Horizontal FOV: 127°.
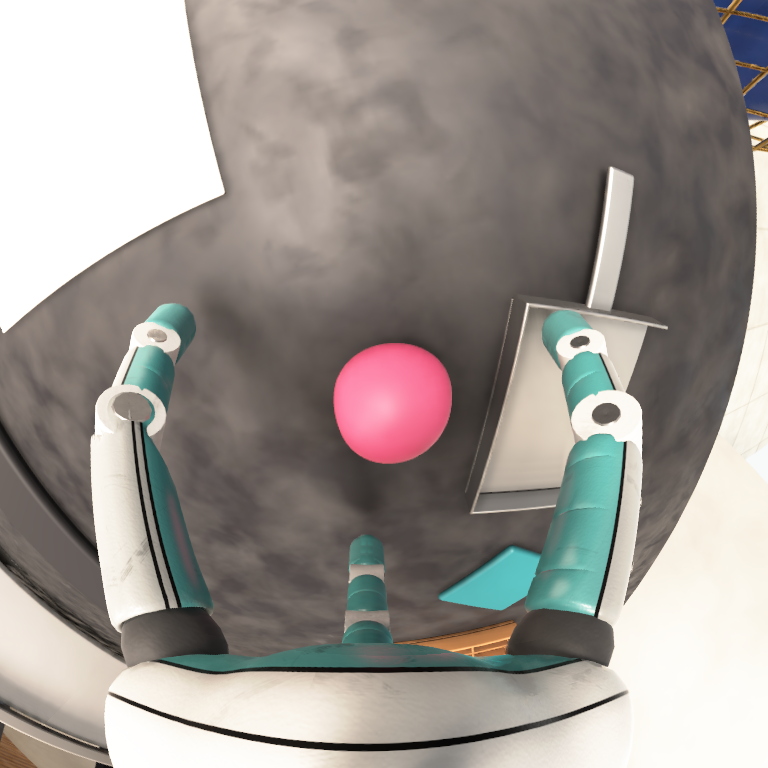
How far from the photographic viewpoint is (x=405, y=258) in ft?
0.45

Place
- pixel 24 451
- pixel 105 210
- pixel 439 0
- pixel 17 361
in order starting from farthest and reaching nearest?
pixel 24 451 > pixel 17 361 > pixel 105 210 > pixel 439 0

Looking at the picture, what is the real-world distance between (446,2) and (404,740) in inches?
7.82

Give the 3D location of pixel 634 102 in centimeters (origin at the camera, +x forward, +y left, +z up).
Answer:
(9.6, -12.2, 13.7)

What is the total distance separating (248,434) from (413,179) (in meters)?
0.15

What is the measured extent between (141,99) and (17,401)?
0.770 ft

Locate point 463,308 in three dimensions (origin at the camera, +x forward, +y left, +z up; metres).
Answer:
(0.148, -0.035, 0.033)

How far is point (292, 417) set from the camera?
0.562 feet

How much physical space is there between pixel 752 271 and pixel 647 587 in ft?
3.83

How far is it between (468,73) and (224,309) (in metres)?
0.15

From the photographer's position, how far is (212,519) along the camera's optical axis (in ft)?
0.69

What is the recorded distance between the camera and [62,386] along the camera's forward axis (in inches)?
6.11

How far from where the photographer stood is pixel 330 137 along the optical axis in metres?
0.11

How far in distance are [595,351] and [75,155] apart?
23.5 centimetres

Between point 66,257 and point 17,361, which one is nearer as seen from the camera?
point 66,257

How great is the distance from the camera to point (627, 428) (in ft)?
0.20

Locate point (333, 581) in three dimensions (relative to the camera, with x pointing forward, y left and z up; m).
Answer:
(0.250, 0.041, -0.162)

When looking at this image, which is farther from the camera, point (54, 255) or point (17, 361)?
point (17, 361)

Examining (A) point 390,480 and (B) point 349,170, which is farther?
(A) point 390,480

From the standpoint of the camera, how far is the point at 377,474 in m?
0.19

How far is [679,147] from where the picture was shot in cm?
10.4

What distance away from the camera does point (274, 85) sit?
0.10 m

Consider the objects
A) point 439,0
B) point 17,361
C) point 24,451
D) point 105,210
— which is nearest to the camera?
point 439,0
